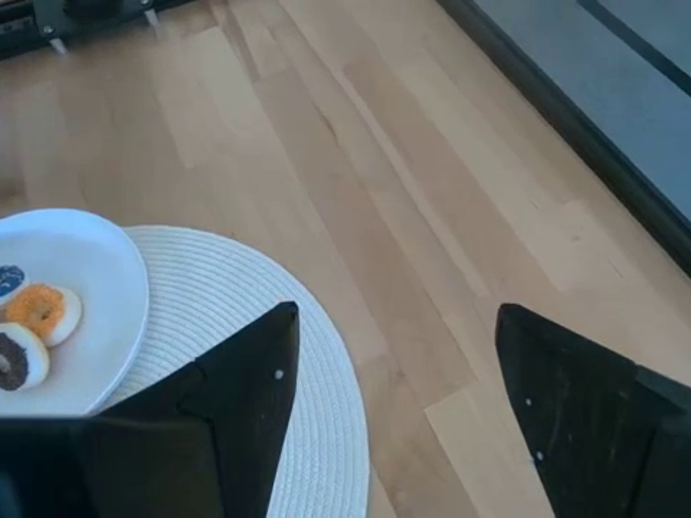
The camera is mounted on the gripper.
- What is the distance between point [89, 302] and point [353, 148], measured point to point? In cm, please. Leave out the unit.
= 26.3
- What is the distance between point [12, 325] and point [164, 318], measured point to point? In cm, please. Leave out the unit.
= 10.0
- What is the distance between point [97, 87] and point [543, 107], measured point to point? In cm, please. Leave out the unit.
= 46.1
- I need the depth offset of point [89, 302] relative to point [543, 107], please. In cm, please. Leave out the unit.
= -7.3
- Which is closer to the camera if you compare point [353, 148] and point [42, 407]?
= point [42, 407]
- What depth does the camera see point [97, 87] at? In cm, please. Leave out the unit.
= 49.8
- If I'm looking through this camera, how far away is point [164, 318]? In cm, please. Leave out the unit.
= 36.9
